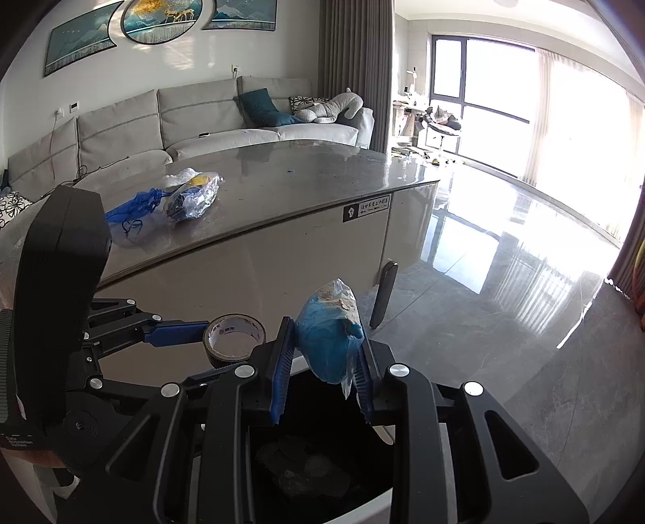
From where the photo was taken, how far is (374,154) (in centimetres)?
68.9

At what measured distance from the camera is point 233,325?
177mm

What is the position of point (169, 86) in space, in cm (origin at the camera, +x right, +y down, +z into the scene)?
(-130.7, -152.1, 139.9)

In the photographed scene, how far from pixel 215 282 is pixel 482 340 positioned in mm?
731

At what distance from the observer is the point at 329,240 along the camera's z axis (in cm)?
38.9

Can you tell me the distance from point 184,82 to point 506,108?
3.875 metres

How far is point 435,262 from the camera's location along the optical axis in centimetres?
95.3

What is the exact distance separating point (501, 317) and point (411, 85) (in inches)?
147.38

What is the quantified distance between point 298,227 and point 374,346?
265mm

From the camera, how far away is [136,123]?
1.229 metres

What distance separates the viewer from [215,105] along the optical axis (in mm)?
1576

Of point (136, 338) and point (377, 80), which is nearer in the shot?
point (136, 338)

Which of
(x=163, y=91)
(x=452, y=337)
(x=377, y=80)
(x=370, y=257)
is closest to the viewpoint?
(x=370, y=257)

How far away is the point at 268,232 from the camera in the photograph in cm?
31.0

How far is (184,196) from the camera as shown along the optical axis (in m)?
0.273

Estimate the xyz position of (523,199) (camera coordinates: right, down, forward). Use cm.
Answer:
(225.7, -73.1, 203.8)

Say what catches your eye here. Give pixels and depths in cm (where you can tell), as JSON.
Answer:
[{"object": "grey sofa", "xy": [161, 120], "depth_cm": 136.1}, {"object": "bin", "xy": [383, 433]}, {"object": "grey table", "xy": [281, 181], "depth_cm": 42.8}, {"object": "blue mesh bag", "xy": [131, 210]}]

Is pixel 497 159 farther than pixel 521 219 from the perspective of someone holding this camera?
Yes
